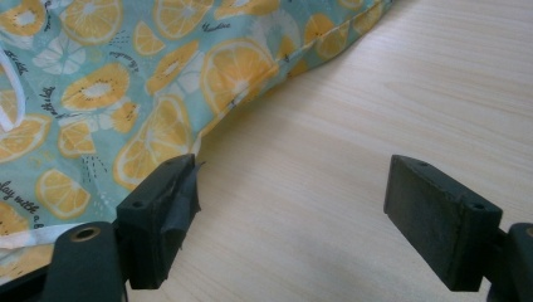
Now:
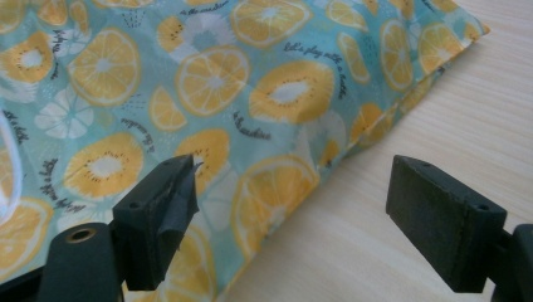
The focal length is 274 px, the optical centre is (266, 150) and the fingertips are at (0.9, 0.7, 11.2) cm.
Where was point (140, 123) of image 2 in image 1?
[125, 54]
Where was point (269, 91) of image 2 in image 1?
[230, 4]
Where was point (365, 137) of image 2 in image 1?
[319, 43]
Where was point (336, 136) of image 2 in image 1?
[289, 34]
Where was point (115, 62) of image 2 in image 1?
[99, 4]
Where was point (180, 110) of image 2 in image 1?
[159, 38]
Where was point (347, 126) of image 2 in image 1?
[300, 28]
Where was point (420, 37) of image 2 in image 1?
out of view
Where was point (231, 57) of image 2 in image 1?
out of view
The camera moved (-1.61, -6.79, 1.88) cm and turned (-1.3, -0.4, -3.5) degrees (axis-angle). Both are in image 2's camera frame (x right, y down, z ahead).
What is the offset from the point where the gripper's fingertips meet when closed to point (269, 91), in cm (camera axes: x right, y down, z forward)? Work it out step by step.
Same point in image 1: (230, 4)
Lens distortion: small
Corrected for the turn = (230, 4) rotated by (1.3, 0.4, 3.5) degrees = (241, -6)
Disparity in y = -6 − 91 = -97 px
Pixels from centre = -6 − 150 = -156 px
Depth = (focal length × move down − pixels from centre × move ahead) ÷ disparity = (274 × (-6.79) − (-156) × 1.88) ÷ (-97) = (-1860.46 − (-293.28)) ÷ (-97) = -1567.18 ÷ (-97) = 16.2 cm
Right of the camera = (x − centre x) × depth ÷ focal length = (269 − 266) × 16.2 ÷ 274 = 0.2 cm
Down from the camera = (y − centre y) × depth ÷ focal length = (91 − 150) × 16.2 ÷ 274 = -3.5 cm
Offset = (right, down, depth) − fingertips = (0.2, -3.5, 16.2) − (0.9, 0.7, 11.2) = (-0.7, -4.2, 5.0) cm
Between the fingers? no
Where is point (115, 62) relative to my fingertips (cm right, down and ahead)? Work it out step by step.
Same point in image 1: (99, 4)
Lens distortion: small
Corrected for the turn = (99, 4) rotated by (1.3, 0.4, 3.5) degrees = (109, -13)
Disparity in y = -13 − 62 = -75 px
Pixels from centre = -13 − 150 = -163 px
Depth = (focal length × move down − pixels from centre × move ahead) ÷ disparity = (274 × (-6.79) − (-163) × 1.88) ÷ (-75) = (-1860.46 − (-306.44)) ÷ (-75) = -1554.02 ÷ (-75) = 20.7 cm
Right of the camera = (x − centre x) × depth ÷ focal length = (115 − 266) × 20.7 ÷ 274 = -11.4 cm
Down from the camera = (y − centre y) × depth ÷ focal length = (62 − 150) × 20.7 ÷ 274 = -6.6 cm
Offset = (right, down, depth) − fingertips = (-11.4, -6.6, 20.7) − (0.9, 0.7, 11.2) = (-12.3, -7.3, 9.5) cm
Between the fingers? no
